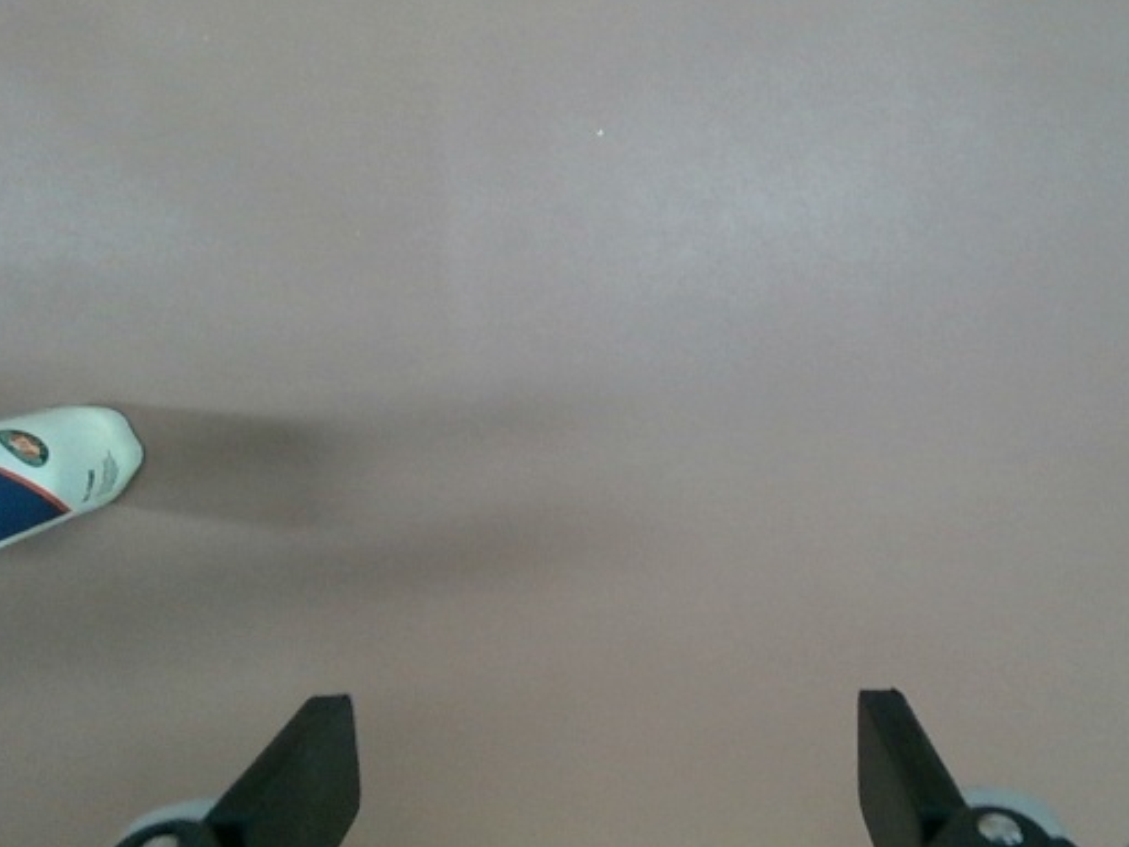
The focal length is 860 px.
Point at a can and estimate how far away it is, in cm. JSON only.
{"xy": [31, 484], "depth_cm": 47.5}
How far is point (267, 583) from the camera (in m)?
0.62
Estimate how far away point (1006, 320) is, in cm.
64.0
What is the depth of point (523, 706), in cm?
65.3
